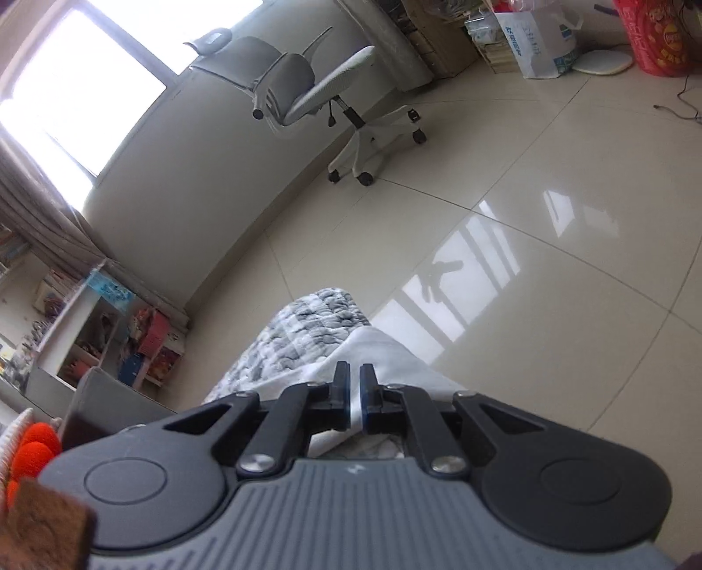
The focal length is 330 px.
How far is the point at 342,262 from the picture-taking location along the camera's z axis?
1.139 meters

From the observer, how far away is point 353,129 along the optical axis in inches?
72.12

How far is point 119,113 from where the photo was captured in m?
1.338

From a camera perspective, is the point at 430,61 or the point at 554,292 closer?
the point at 554,292

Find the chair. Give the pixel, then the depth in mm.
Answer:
(307, 97), 1164 mm

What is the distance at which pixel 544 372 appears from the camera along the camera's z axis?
19.35 inches

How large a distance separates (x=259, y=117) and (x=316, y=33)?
2.705 feet

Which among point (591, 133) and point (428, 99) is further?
point (428, 99)

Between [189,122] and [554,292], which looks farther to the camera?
[189,122]

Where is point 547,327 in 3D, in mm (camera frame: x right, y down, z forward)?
(364, 68, 533)

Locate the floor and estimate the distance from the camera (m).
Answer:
(549, 211), 0.663 m

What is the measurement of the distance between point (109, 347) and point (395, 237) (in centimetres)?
165.3

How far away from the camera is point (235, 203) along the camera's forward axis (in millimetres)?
1841

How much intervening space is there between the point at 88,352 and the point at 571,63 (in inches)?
105.88

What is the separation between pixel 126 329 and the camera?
5.242 feet

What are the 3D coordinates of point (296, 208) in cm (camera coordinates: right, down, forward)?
(-31.9, -47.3, 179.2)

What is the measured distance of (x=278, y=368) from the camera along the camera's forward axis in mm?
270

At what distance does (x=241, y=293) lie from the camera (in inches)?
63.31

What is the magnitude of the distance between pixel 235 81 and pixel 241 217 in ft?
3.000
